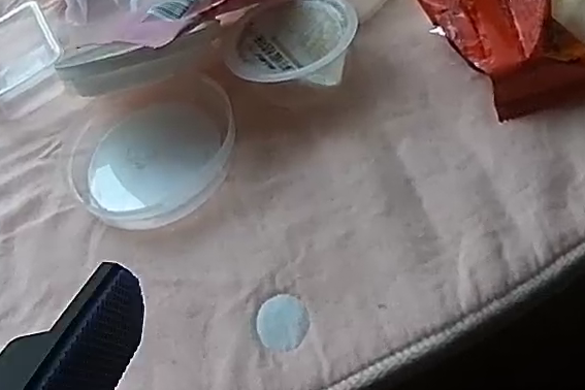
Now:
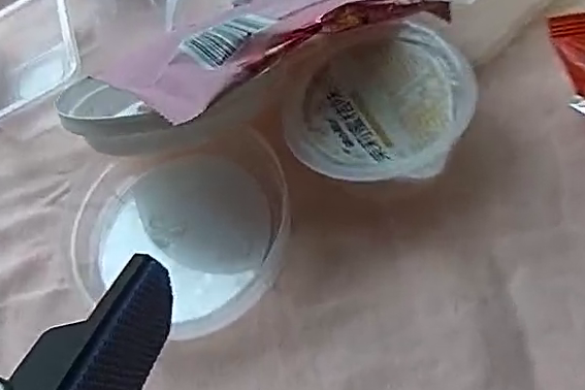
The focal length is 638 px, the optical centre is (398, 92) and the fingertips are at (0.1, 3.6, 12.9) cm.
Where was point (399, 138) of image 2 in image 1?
[307, 61]
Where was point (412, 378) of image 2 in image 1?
[334, 219]
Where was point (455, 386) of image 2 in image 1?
[366, 218]
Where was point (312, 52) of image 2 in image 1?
[241, 10]
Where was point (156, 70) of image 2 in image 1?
[132, 27]
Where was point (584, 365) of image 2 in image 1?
[459, 193]
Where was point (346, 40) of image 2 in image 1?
[264, 2]
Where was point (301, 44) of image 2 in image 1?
[234, 1]
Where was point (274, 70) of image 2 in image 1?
[217, 23]
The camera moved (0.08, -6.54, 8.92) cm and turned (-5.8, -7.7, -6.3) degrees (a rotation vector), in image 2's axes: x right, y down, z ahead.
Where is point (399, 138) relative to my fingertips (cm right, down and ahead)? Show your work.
Match in image 1: (307, 61)
Lens distortion: small
Corrected for the turn = (307, 61) rotated by (5.8, 7.7, 6.3) degrees = (400, -9)
Shift in y = -9 − 138 = -147 px
Pixels from centre = -9 − 92 = -101 px
Depth = (focal length × move down − pixels from centre × move ahead) ÷ shift = (638 × (-6.54) − (-101) × 8.92) ÷ (-147) = (-4172.52 − (-900.92)) ÷ (-147) = -3271.6 ÷ (-147) = 22.3 cm
Right of the camera = (x − centre x) × depth ÷ focal length = (399 − 398) × 22.3 ÷ 638 = 0.0 cm
Down from the camera = (y − centre y) × depth ÷ focal length = (138 − 92) × 22.3 ÷ 638 = 1.6 cm
From the fingertips = (right, down, depth) − fingertips = (0.0, 1.6, 22.3) − (0.1, 3.6, 12.9) = (-0.1, -2.0, 9.4) cm
Between the fingers? no
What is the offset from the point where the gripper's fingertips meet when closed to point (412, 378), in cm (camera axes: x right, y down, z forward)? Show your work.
Match in image 1: (334, 219)
Lens distortion: too large to triangulate
Depth ≈ 18.9 cm
Right of the camera ≈ 0.4 cm
Down from the camera ≈ 9.1 cm
From the fingertips = (right, down, depth) − fingertips = (0.4, 9.1, 18.9) − (0.1, 3.6, 12.9) = (0.3, 5.5, 6.0) cm
Between the fingers? no
